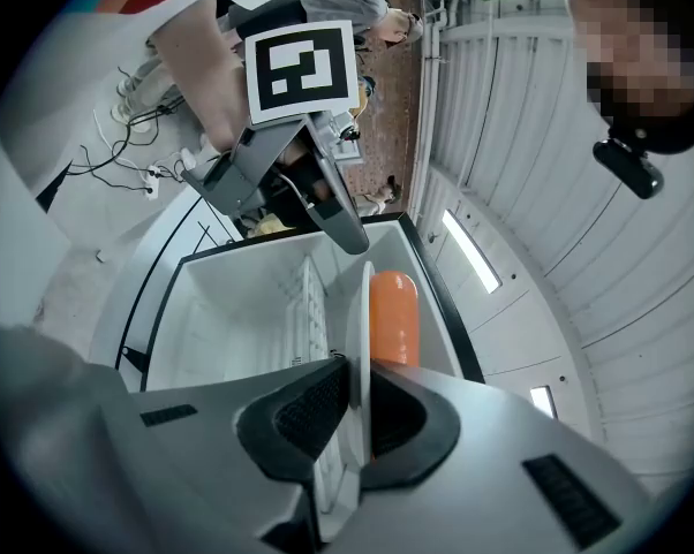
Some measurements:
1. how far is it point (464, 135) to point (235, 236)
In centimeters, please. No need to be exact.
About 279 cm.
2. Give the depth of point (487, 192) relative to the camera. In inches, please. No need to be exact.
About 62 in.
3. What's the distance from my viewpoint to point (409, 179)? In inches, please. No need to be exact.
About 111 in.
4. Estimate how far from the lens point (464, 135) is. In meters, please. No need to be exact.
About 1.61 m.
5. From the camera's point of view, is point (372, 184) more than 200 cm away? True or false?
True.
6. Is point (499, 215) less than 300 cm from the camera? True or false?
True.
